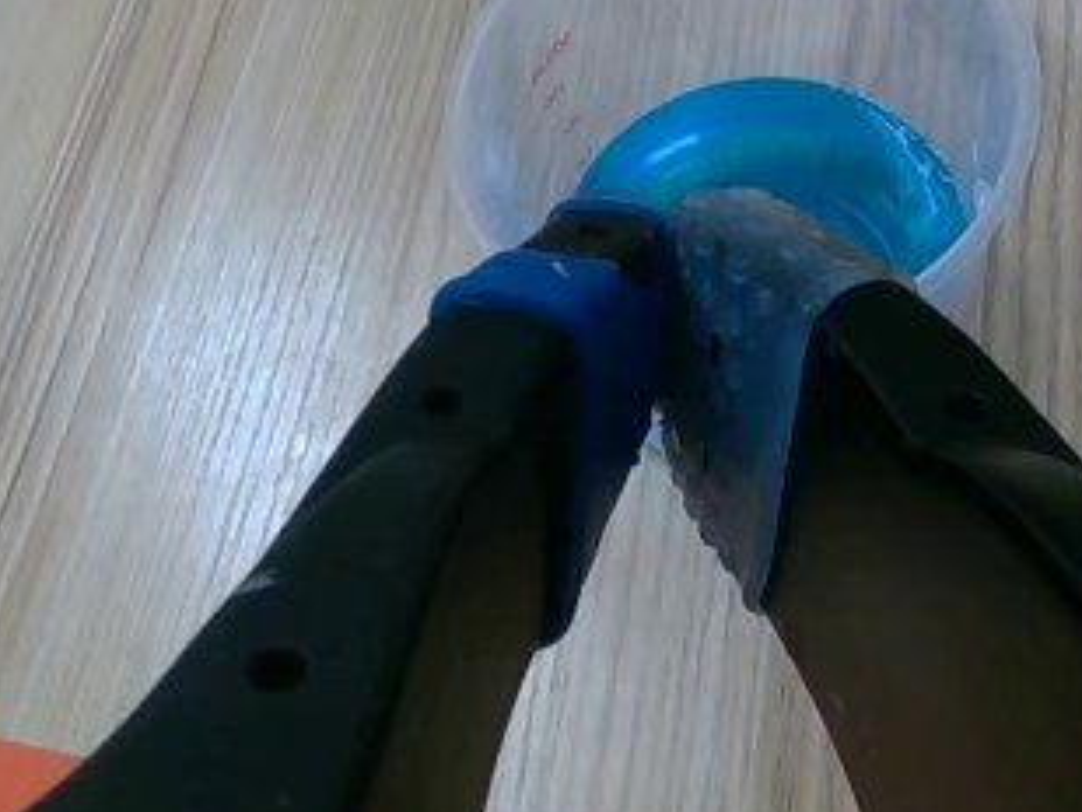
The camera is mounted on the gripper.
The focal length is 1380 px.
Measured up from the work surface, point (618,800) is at 0.0 cm.
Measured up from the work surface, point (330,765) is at 20.4 cm.
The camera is 26.6 cm above the work surface.
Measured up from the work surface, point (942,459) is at 18.5 cm.
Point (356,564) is 19.7 cm above the work surface.
